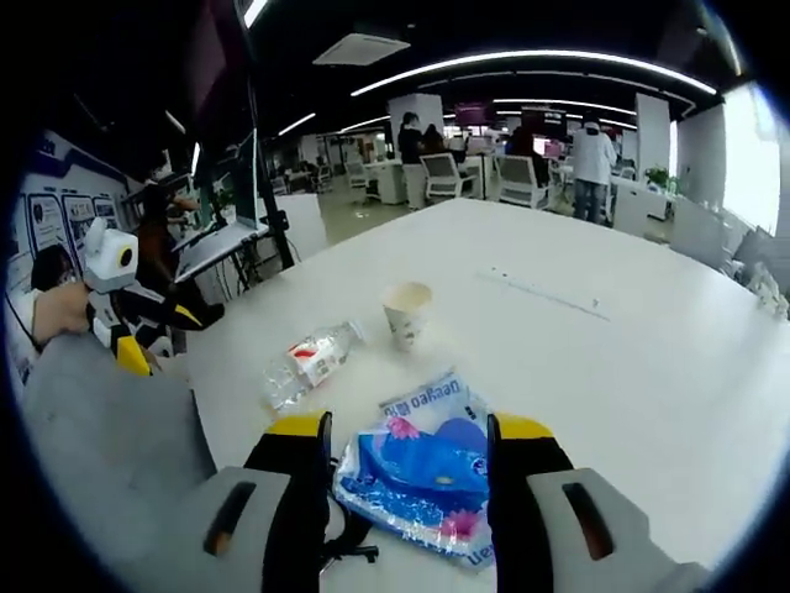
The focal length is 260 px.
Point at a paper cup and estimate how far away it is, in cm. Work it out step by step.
Pixel: (407, 299)
Edges: (397, 346), (410, 282)
Size in pixels = √((410 − 397)² + (346 − 282)²) = 65 px
Real size ≈ 9.3 cm
Depth = focal length × real size / size in pixels = 260 × 9.3 / 65 = 37.2 cm
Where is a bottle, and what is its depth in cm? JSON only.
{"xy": [300, 370], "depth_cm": 29.6}
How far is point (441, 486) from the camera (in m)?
0.17
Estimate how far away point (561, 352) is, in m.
0.32
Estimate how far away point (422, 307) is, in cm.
32.2
